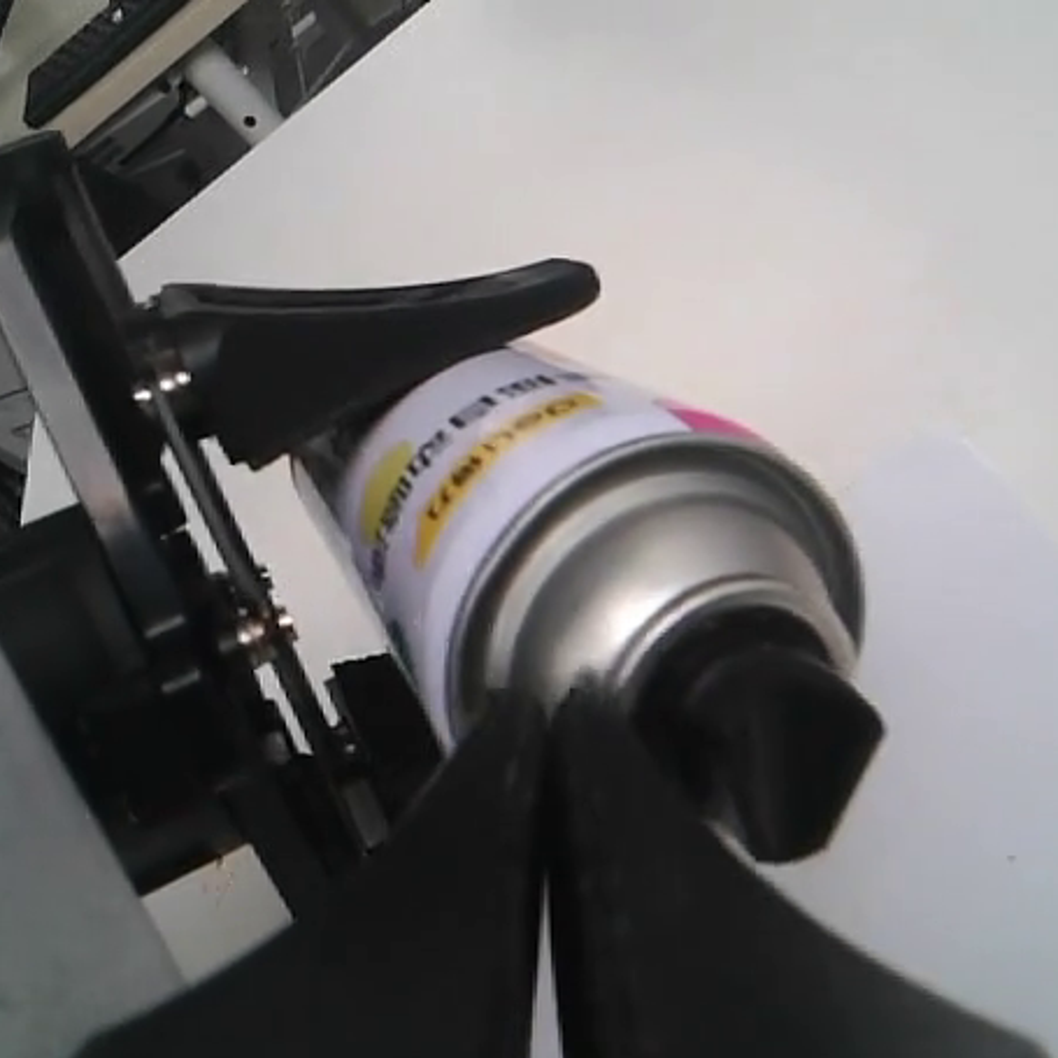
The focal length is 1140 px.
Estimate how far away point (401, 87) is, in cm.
70.5
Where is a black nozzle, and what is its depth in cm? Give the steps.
Pixel: (777, 728)
Edge pixels: (687, 642), (838, 818)
Size in the image = √((838 - 687)² + (818 - 642)²) = 232 px
Actual size ≈ 2.4 cm
Distance from the camera = focal length × actual size / size in the image = 1140 × 2.4 / 232 = 11.8 cm
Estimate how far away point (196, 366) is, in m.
0.181
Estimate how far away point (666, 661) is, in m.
0.129
